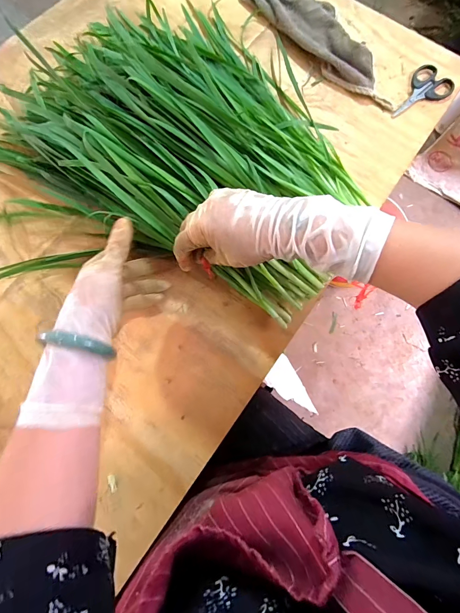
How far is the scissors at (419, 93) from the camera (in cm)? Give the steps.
Edges: (392, 112), (453, 90)
Real span across the line of sight ≈ 9.9 cm
Span in the image = √((453 - 392)² + (112 - 90)²) = 65 px
Focal length ≈ 330 px
Depth = focal length · real span / span in the image = 330 · 9.9 / 65 = 50.3 cm
